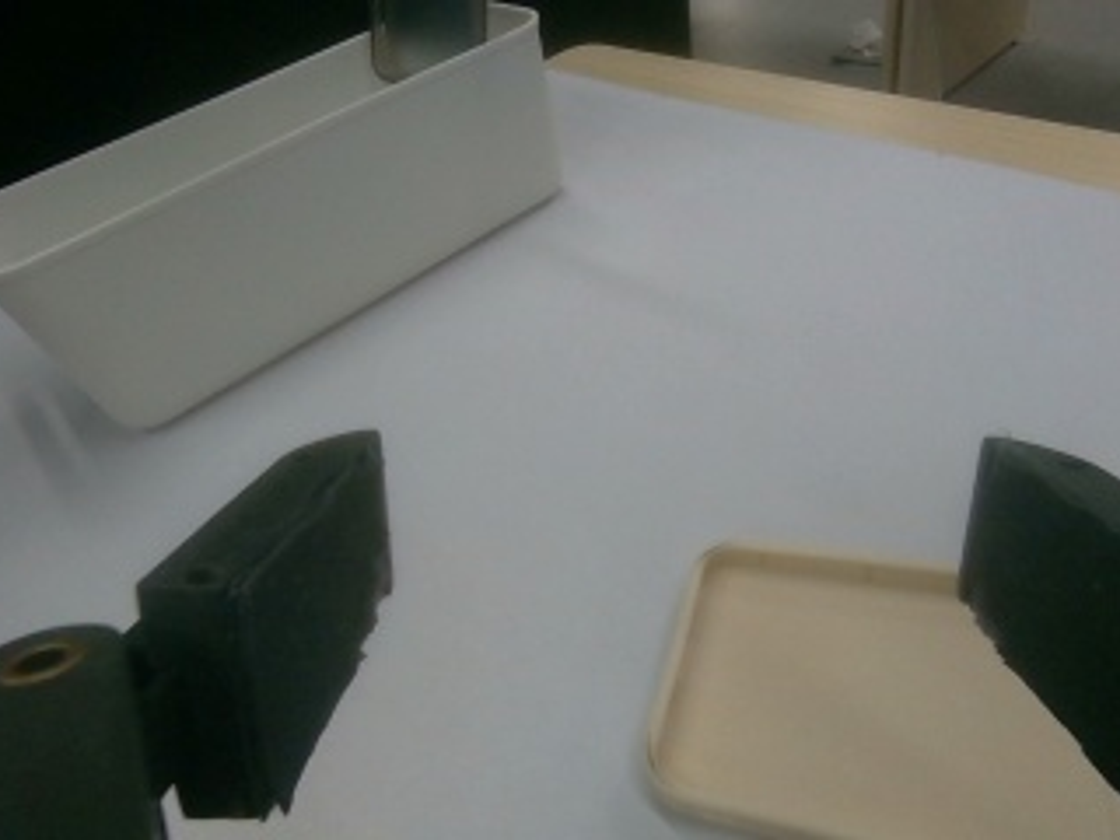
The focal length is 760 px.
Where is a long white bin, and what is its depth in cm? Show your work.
Position in the image: (180, 253)
Opposite edges: (27, 329), (548, 105)
Span in the image = √((548 - 27)² + (329 - 105)²) = 567 px
True span ≈ 25.9 cm
Distance from the camera = focal length × true span / span in the image = 760 × 25.9 / 567 = 34.7 cm
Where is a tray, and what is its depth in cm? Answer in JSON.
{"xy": [848, 726], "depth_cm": 20.2}
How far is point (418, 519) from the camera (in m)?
0.283
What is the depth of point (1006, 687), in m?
0.201
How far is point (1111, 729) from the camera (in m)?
0.074
